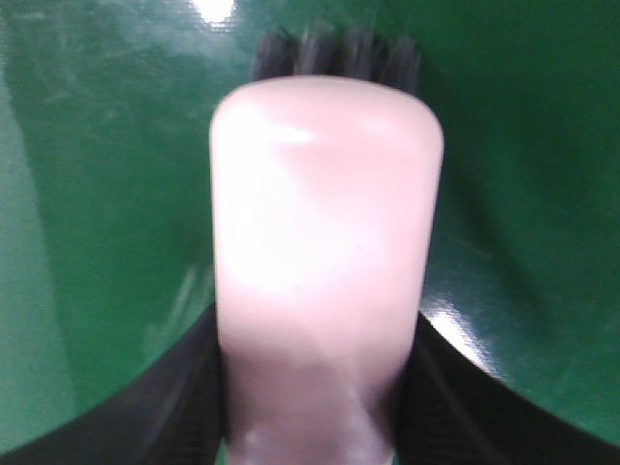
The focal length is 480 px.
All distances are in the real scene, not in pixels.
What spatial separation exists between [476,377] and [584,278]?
0.080 meters

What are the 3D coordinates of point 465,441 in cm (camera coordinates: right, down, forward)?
(2.5, 3.7, 7.9)

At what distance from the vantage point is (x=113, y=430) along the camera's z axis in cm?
7.1

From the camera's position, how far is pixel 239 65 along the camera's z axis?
12.5cm

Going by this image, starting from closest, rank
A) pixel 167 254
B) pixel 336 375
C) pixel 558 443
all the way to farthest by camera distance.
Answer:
1. pixel 558 443
2. pixel 336 375
3. pixel 167 254

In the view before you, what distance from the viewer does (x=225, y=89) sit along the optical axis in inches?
5.03

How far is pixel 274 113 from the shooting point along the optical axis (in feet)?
0.278

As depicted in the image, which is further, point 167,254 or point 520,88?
point 167,254

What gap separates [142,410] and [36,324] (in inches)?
4.61

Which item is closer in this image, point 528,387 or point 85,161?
point 85,161

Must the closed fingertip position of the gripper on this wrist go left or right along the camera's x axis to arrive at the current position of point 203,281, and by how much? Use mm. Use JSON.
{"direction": "left", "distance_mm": 35}

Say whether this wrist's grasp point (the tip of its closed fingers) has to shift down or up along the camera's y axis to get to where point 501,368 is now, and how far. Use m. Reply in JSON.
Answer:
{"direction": "down", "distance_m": 0.021}

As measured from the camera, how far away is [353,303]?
0.095 metres

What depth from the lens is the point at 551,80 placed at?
121 millimetres

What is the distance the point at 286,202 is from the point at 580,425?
14.8 centimetres

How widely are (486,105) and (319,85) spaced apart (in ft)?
0.193

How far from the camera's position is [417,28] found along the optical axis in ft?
0.388

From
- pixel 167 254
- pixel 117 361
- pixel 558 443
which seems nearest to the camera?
pixel 558 443

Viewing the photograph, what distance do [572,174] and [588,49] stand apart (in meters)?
0.032

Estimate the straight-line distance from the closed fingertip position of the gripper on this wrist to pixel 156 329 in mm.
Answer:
72

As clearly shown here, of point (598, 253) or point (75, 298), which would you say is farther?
point (75, 298)

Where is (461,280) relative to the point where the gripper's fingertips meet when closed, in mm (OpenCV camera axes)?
(46, -10, 28)

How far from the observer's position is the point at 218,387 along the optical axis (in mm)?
103

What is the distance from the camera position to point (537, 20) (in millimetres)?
116

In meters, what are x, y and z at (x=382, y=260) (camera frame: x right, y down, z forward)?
(0.014, 0.008, 0.093)

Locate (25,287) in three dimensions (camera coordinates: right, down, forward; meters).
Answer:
(-0.096, 0.024, 0.163)

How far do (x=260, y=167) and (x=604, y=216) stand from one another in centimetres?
10.2
